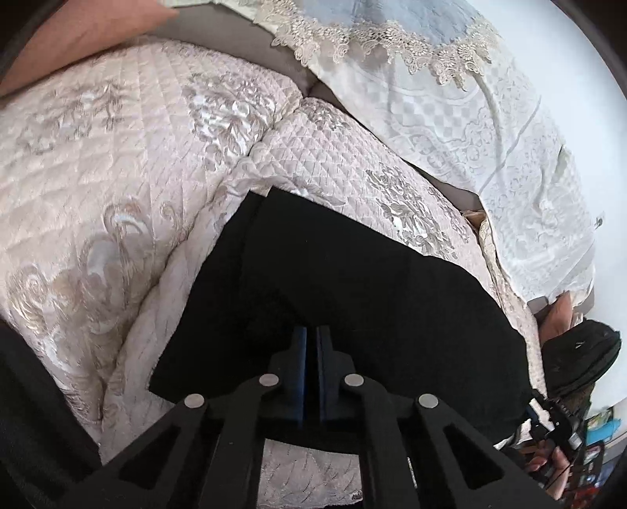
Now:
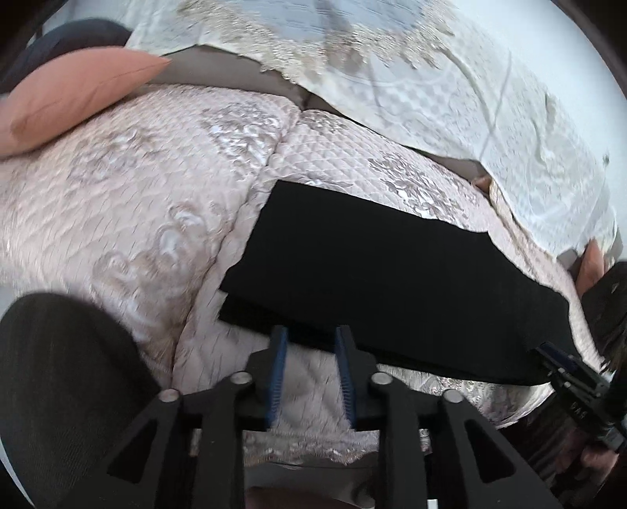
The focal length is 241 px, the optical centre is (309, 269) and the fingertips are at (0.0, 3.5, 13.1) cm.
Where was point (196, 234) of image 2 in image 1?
[136, 247]
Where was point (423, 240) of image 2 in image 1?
[413, 278]
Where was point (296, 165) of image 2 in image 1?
[283, 163]
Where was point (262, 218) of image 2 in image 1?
[225, 235]
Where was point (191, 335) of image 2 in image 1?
[119, 390]
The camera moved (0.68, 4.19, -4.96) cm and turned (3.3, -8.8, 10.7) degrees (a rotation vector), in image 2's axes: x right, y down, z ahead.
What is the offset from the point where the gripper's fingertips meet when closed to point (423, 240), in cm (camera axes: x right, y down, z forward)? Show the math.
Same point in image 1: (413, 278)
Lens distortion: small
Corrected for the turn = (413, 278) rotated by (-3.3, 8.8, -10.7) degrees = (462, 268)
Disparity in x = 462 − 423 = 39 px
Pixels from centre = 462 − 309 = 153 px
Depth = (focal length × move right − pixels from centre × move ahead) ÷ disparity = (241 × 0.68 − 153 × (-4.96)) ÷ 39 = (163.88 − (-758.88)) ÷ 39 = 922.76 ÷ 39 = 23.7 cm
Right of the camera ≈ 12.3 cm
Down from the camera ≈ -3.0 cm
From the fingertips = (right, down, depth) − fingertips = (12.3, -3.0, 23.7) − (0.0, 3.5, 13.1) = (12.3, -6.5, 10.6) cm
Would the fingertips close on that exact spot? no
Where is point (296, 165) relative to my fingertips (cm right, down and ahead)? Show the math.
Same point in image 1: (283, 163)
Lens distortion: too large to triangulate
Depth ≈ 29.9 cm
Right of the camera ≈ -1.6 cm
Down from the camera ≈ -13.8 cm
From the fingertips = (right, down, depth) − fingertips = (-1.6, -13.8, 29.9) − (0.0, 3.5, 13.1) = (-1.6, -17.3, 16.8) cm
Would the fingertips close on that exact spot? no
